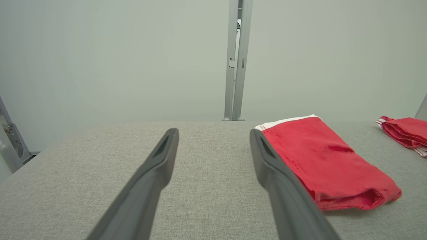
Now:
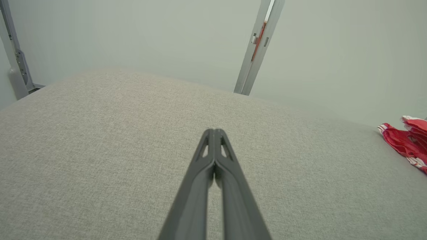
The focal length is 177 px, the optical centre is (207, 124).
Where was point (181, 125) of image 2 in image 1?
hidden
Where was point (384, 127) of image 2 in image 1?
[383, 121]
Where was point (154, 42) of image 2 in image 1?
[135, 87]
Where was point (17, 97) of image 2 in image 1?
[12, 170]
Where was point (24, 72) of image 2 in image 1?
[19, 143]
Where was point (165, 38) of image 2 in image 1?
[145, 82]
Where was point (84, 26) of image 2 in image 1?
[67, 88]
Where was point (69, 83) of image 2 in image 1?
[50, 154]
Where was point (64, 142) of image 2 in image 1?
[39, 228]
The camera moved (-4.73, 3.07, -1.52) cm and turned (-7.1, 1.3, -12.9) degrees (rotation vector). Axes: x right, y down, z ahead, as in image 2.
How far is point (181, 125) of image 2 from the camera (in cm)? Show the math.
In image 1: hidden, so can't triangulate
Estimated depth ≈ 31.4 cm
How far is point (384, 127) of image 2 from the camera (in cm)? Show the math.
In image 1: (383, 121)
Lens distortion: too large to triangulate
Estimated depth ≈ 48.8 cm
